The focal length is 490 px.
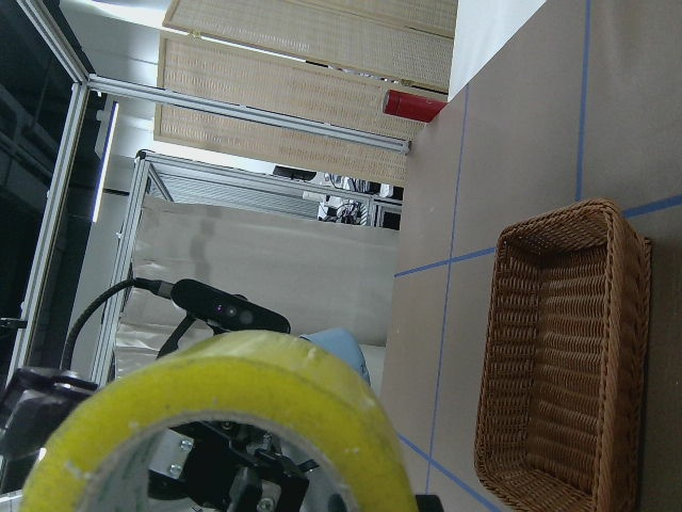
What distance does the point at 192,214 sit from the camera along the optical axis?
72.35 inches

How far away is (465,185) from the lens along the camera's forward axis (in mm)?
1012

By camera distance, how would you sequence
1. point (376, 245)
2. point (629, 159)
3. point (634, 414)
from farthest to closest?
1. point (376, 245)
2. point (629, 159)
3. point (634, 414)

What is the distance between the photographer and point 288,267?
1.870 metres

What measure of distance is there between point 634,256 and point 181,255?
1.573 metres

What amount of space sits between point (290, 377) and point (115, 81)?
141.6cm

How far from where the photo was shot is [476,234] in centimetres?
92.0

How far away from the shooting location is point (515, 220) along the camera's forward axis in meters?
0.790

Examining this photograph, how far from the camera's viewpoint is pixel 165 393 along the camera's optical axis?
10.7cm

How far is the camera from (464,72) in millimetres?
1272

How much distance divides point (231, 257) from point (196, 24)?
84.4 centimetres

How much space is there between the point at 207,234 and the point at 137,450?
70.15 inches

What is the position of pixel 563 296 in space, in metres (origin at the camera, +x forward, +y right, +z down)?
(0.627, 0.283, 0.053)

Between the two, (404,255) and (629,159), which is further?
(404,255)

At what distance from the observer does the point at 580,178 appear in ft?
2.113

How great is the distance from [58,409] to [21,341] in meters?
1.069

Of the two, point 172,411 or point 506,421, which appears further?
point 506,421

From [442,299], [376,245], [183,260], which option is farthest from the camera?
[376,245]

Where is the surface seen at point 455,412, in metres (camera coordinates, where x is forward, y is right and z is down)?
(0.892, 0.207, 0.287)

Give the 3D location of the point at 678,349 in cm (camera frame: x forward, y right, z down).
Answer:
(45.8, 31.6, 8.9)

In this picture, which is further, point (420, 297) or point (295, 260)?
point (295, 260)

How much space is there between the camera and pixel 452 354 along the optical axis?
94.6 centimetres

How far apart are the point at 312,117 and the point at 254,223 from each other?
0.454m
